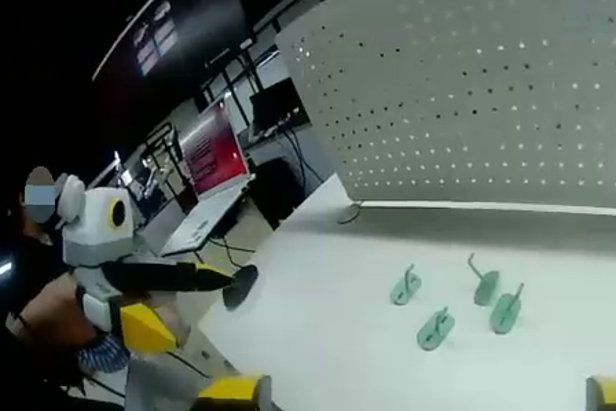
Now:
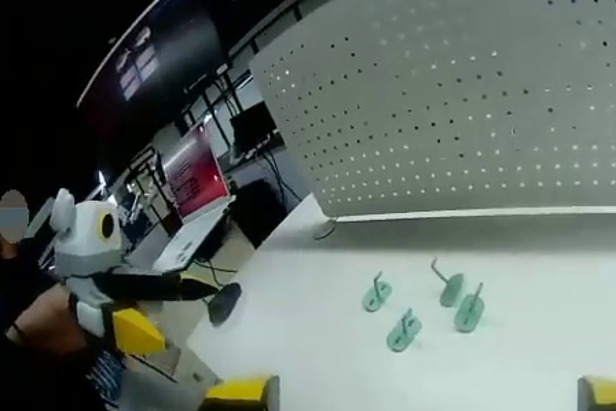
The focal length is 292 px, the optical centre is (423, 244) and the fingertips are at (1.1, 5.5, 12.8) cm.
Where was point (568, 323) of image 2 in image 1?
[599, 328]
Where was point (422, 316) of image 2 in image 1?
[455, 313]
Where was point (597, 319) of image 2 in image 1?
out of view
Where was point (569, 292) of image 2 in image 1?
[599, 296]
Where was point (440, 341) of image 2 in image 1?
[473, 340]
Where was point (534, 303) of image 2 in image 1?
[567, 305]
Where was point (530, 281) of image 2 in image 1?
[562, 282]
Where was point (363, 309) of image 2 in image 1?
[391, 302]
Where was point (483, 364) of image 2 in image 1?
[517, 368]
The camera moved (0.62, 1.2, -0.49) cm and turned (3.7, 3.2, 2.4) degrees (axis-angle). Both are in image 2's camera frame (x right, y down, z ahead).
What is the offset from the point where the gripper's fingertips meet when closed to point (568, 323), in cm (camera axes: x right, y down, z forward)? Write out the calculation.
Same point in image 1: (599, 328)
Lens distortion: too large to triangulate
Depth by eye ≈ 25.7 cm
Right of the camera ≈ 14.4 cm
Down from the camera ≈ 7.9 cm
From the fingertips = (right, down, depth) − fingertips = (14.4, 7.9, 25.7) − (1.1, 5.5, 12.8) = (13.3, 2.4, 12.9) cm
Between the fingers? no
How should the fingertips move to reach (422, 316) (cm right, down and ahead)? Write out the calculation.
Same point in image 1: (455, 313)
Lens distortion: too large to triangulate
Depth by eye ≈ 32.9 cm
Right of the camera ≈ -0.2 cm
Down from the camera ≈ 8.3 cm
From the fingertips = (right, down, depth) − fingertips = (-0.2, 8.3, 32.9) − (1.1, 5.5, 12.8) = (-1.3, 2.8, 20.1) cm
Between the fingers? no
